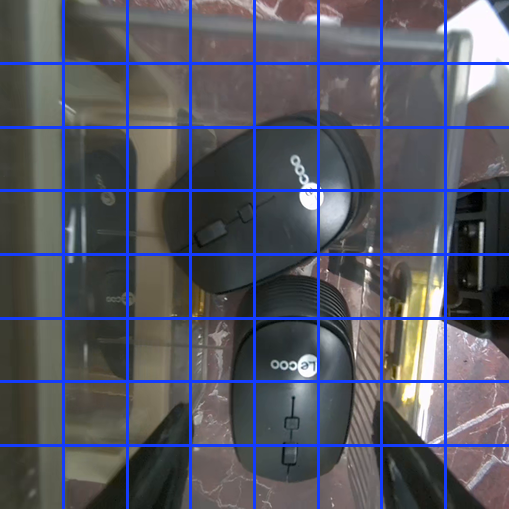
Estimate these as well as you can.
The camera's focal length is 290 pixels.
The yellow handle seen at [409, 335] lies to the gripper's right.
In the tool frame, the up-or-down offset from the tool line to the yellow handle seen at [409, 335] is 15 mm up.
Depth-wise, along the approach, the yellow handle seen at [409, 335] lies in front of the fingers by 19 mm.
